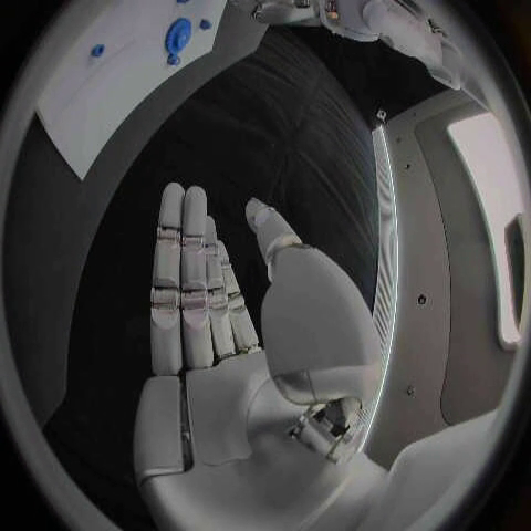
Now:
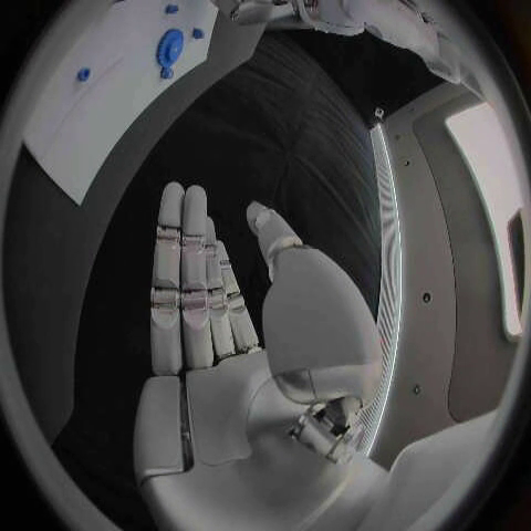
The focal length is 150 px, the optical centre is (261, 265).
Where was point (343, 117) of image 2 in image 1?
[345, 117]
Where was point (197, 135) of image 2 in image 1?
[199, 125]
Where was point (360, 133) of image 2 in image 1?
[361, 133]
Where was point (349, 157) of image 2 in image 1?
[349, 157]
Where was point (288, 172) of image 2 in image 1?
[288, 167]
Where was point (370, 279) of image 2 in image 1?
[367, 279]
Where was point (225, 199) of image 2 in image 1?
[224, 190]
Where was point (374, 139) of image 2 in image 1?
[375, 140]
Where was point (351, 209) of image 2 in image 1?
[350, 208]
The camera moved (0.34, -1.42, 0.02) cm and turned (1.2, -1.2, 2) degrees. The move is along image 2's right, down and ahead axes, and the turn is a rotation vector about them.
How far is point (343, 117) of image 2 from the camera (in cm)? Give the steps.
In image 1: (345, 117)
Lens distortion: too large to triangulate
Depth ≈ 147.8 cm
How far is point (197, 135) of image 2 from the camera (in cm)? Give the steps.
In image 1: (199, 125)
Lens distortion: too large to triangulate
Depth ≈ 63.1 cm
